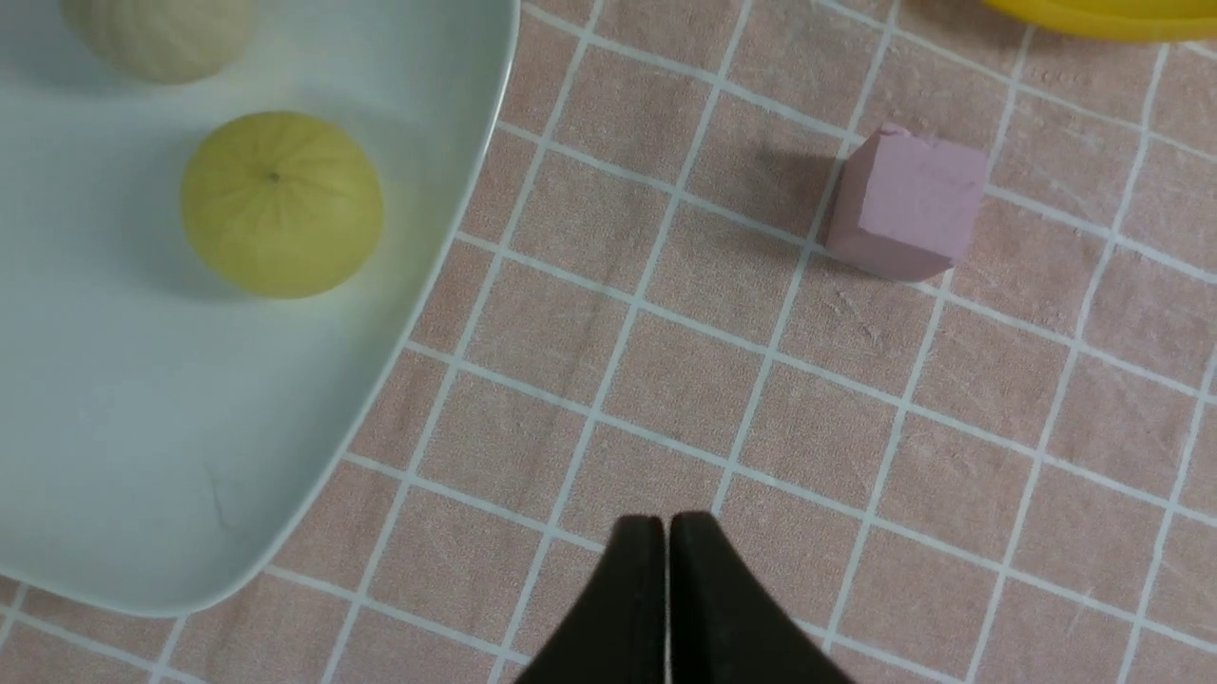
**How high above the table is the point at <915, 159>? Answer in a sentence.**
It's 3.4cm up.

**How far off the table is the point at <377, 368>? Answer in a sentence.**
It's 1.7cm up.

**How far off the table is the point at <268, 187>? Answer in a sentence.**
Its height is 4.5cm.

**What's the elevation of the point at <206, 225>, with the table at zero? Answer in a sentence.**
Its height is 4.2cm.

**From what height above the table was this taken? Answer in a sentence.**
It's 28.6cm up.

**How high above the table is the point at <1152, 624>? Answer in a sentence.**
It's 0.0cm up.

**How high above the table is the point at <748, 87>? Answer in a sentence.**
It's 0.0cm up.

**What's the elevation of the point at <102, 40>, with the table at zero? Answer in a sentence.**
It's 3.7cm up.

